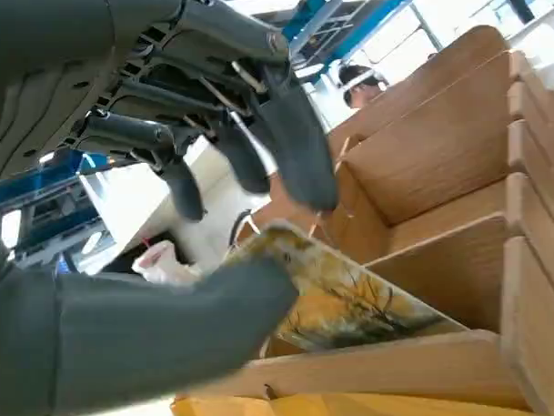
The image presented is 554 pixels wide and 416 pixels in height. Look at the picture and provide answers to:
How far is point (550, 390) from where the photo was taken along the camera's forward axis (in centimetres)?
8.1

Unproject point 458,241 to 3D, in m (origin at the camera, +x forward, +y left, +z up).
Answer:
(0.117, -0.053, -0.010)

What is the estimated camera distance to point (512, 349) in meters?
0.078

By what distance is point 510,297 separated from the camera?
0.086m

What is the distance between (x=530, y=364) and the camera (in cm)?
8.0

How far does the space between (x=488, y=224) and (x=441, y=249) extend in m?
0.017

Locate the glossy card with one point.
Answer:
(344, 300)

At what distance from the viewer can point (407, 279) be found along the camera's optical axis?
5.26 inches

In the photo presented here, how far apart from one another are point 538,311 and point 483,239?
0.028 m

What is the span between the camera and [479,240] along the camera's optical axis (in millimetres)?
114

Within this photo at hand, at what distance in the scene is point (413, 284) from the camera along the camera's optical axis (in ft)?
0.439

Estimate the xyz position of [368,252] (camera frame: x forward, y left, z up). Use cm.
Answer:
(21.1, -4.9, -2.4)

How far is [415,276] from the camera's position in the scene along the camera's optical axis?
0.433 ft

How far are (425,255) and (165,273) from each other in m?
0.769
